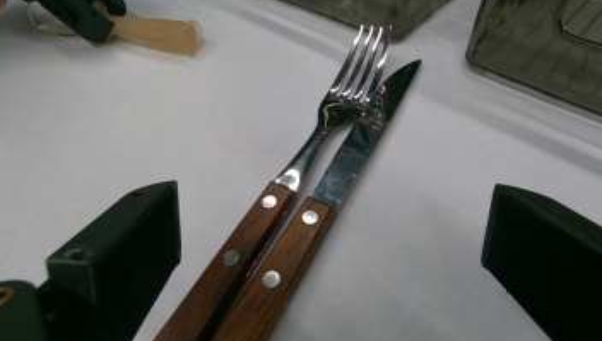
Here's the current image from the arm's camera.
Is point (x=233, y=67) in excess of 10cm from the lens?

yes

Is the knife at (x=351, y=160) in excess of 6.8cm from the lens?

yes

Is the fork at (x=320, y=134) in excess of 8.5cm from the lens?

yes

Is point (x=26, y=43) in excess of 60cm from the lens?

no

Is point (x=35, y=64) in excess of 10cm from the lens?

yes

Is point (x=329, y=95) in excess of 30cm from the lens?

no

